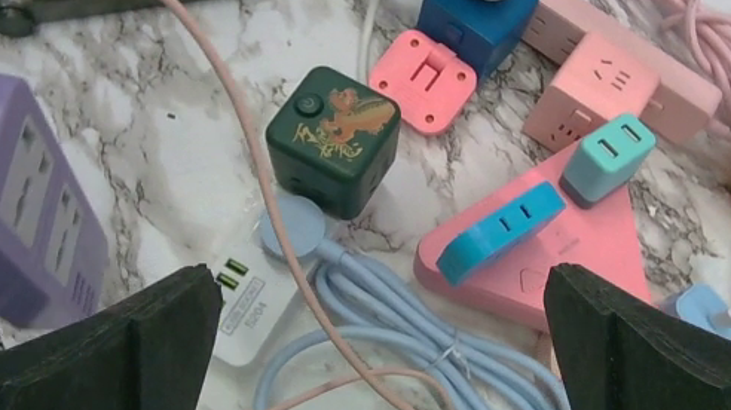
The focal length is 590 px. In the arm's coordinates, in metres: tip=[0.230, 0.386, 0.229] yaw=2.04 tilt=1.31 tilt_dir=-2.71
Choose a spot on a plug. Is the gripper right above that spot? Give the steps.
Plug: pixel (611, 153)
Spot straight below the gripper: (345, 385)
Error right in the picture ≈ 0.135 m
Error up in the picture ≈ 0.110 m
Picture right, in the arm's axes = (cos(yaw), sin(yaw)) = (cos(2.04), sin(2.04)) = (-0.452, 0.892)
Picture up, in the arm's axes = (-sin(yaw), cos(yaw)) = (-0.892, -0.452)
Move = error right · picture right + error up · picture up = 0.135 · (-0.452, 0.892) + 0.110 · (-0.892, -0.452) = (-0.159, 0.071) m
Target = tip + move = (0.230, 0.386) + (-0.159, 0.071) = (0.071, 0.457) m
Length of the move = √((-0.159)² + 0.071²) = 0.174 m
Lined up (within 0.02 m)? 0.174 ≥ 0.02, so no
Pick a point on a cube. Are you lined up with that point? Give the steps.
Cube: pixel (333, 134)
Spot straight below the gripper: (345, 385)
Error right in the picture ≈ -0.015 m
Error up in the picture ≈ 0.113 m
Picture right, in the arm's axes = (cos(yaw), sin(yaw)) = (cos(2.04), sin(2.04)) = (-0.452, 0.892)
Picture up, in the arm's axes = (-sin(yaw), cos(yaw)) = (-0.892, -0.452)
Move = error right · picture right + error up · picture up = -0.015 · (-0.452, 0.892) + 0.113 · (-0.892, -0.452) = (-0.094, -0.064) m
Target = tip + move = (0.230, 0.386) + (-0.094, -0.064) = (0.136, 0.322) m
Length of the move = √((-0.094)² + (-0.064)²) = 0.114 m
Lined up (within 0.02 m)? 0.114 ≥ 0.02, so no
